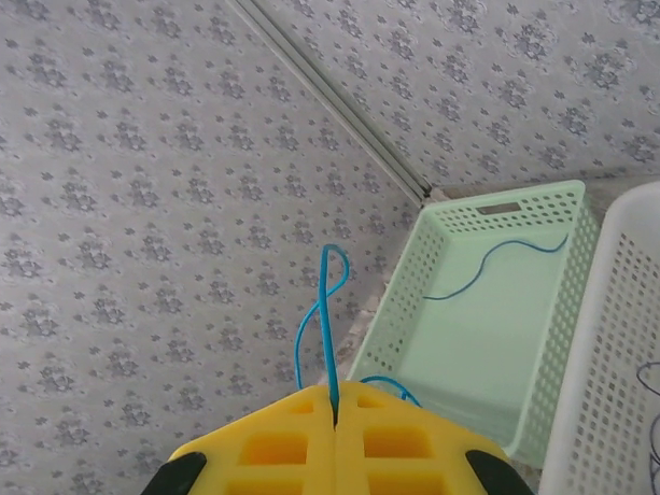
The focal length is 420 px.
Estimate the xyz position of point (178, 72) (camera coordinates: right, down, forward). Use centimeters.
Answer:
(-23.8, -27.5, 65.5)

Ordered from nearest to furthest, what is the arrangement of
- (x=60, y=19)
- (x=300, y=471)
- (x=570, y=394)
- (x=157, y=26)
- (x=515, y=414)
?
1. (x=300, y=471)
2. (x=570, y=394)
3. (x=515, y=414)
4. (x=60, y=19)
5. (x=157, y=26)

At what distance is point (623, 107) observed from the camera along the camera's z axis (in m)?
0.49

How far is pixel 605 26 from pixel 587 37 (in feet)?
0.07

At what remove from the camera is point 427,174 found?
873 millimetres

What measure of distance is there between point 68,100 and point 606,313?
70.7 cm

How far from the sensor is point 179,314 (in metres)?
0.68

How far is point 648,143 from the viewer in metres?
0.52

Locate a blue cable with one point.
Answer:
(324, 310)

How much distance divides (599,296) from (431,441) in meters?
0.40

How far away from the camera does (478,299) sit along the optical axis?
0.61 m

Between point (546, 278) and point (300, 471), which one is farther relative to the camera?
point (546, 278)

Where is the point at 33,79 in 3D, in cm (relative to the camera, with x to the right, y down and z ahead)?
(-40.1, -22.8, 56.2)

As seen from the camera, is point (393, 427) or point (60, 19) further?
point (60, 19)

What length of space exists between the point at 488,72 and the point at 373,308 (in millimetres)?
426

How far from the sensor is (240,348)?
0.74 metres

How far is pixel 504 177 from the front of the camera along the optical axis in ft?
2.41

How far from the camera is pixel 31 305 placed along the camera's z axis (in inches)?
22.83
